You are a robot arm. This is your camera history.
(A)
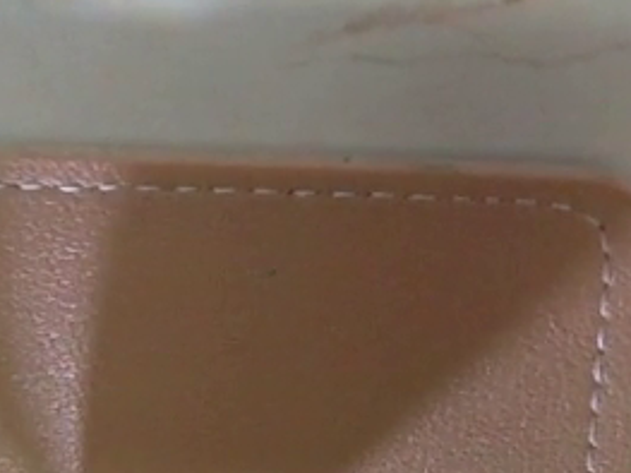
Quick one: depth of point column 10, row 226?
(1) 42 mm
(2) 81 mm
(2) 81 mm
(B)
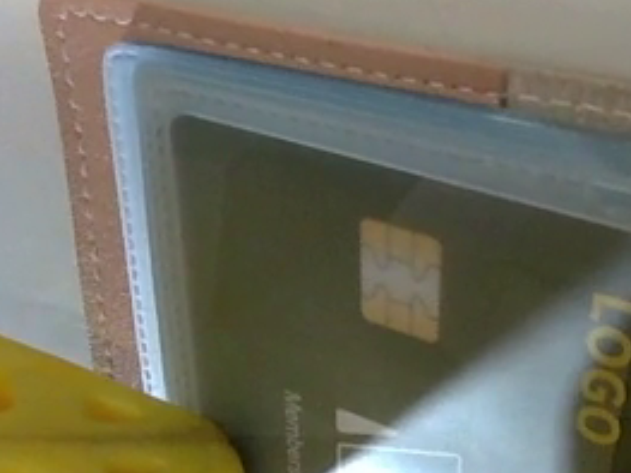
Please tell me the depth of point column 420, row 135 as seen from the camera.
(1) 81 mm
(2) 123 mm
(1) 81 mm
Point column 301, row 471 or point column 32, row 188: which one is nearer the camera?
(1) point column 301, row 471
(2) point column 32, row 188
(1) point column 301, row 471
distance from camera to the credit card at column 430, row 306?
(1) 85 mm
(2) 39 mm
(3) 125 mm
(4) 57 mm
(1) 85 mm
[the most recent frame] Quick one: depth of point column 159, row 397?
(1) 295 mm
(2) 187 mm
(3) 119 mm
(3) 119 mm
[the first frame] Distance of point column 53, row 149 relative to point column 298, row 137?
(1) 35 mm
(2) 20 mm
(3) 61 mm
(2) 20 mm
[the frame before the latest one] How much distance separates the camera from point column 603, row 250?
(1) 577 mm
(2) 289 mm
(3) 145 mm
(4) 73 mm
(4) 73 mm
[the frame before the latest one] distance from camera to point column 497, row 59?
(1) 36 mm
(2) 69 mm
(2) 69 mm
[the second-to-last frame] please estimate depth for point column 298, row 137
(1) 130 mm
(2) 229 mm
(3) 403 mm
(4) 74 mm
(4) 74 mm
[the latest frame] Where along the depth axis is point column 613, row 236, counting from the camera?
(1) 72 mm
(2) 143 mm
(1) 72 mm
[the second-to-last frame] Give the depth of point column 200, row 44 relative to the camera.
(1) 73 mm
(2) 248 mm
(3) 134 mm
(1) 73 mm
